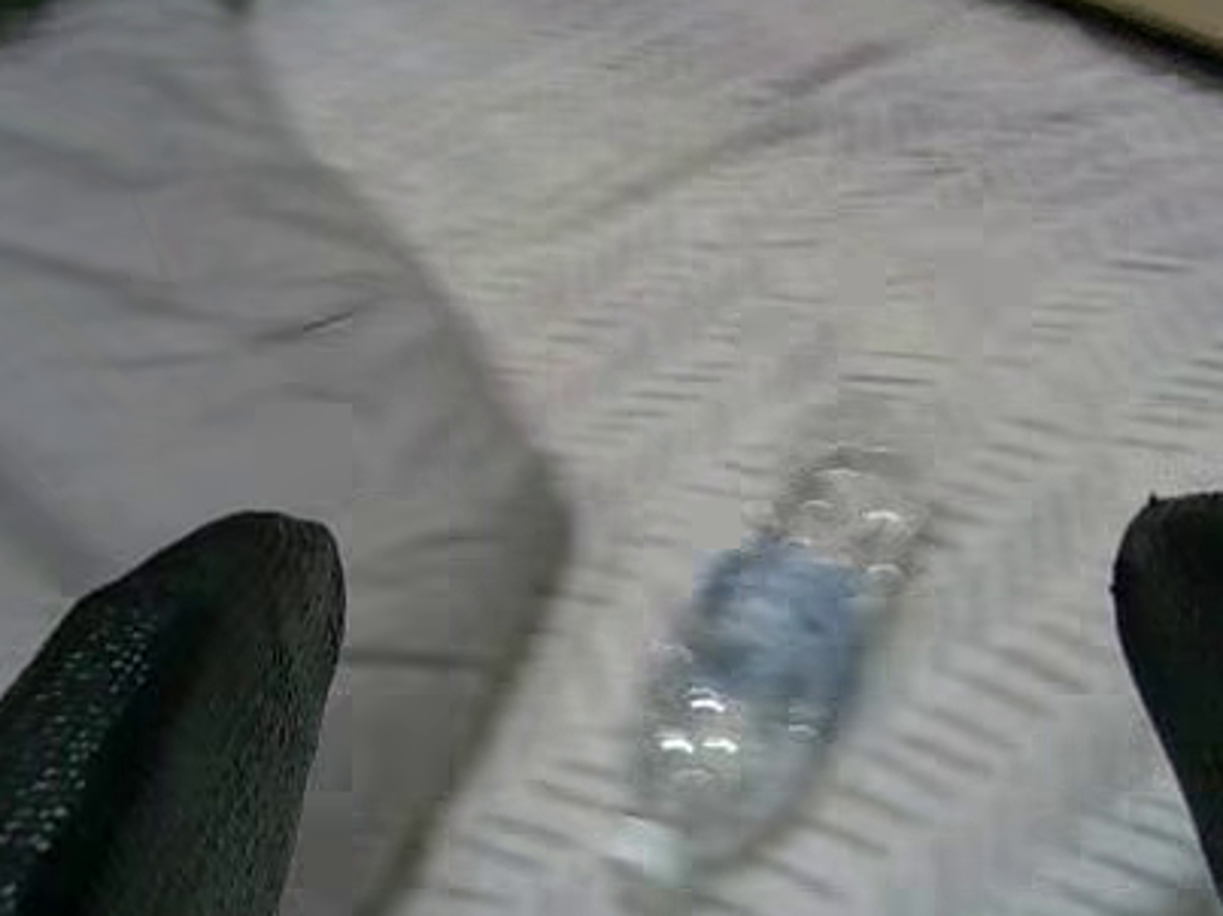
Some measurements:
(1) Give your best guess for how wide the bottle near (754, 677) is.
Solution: 6.6 cm
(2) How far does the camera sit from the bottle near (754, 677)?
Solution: 41.7 cm
